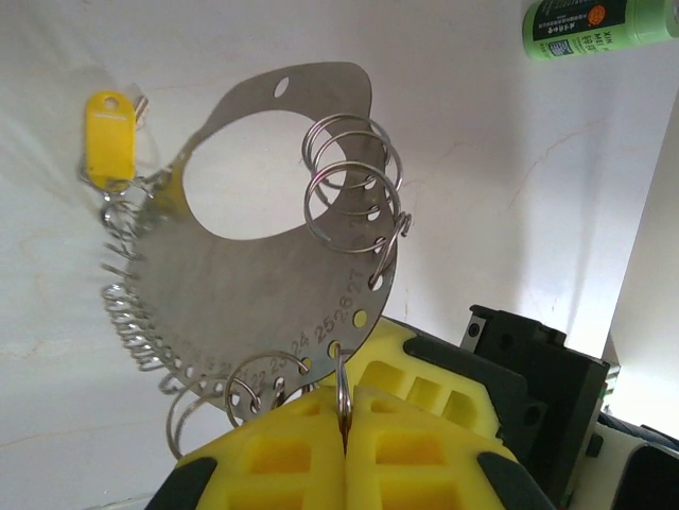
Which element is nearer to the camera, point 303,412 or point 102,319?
point 303,412

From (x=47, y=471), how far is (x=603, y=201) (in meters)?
0.600

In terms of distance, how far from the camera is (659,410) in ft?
2.082

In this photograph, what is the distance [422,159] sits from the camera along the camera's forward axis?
0.334 m

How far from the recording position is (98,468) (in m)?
0.248

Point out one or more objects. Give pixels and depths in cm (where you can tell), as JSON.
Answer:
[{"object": "keyring", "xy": [244, 298]}, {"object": "yellow key", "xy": [108, 136], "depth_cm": 20.6}]

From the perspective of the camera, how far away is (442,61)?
0.322 metres

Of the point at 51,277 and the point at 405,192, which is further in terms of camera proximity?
the point at 405,192

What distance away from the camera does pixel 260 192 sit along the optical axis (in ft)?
0.868

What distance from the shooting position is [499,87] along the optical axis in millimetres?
364

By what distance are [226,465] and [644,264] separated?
2.546 ft

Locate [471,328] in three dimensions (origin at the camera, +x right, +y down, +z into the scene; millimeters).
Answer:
(55, 31, 176)

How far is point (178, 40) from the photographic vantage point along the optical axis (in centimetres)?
21.9

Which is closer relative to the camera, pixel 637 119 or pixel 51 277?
pixel 51 277

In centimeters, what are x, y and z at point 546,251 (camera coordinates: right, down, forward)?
(23.4, -0.4, 47.0)

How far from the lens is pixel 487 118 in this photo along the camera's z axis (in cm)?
36.4

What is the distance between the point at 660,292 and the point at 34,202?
0.781 metres

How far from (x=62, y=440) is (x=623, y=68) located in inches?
24.52
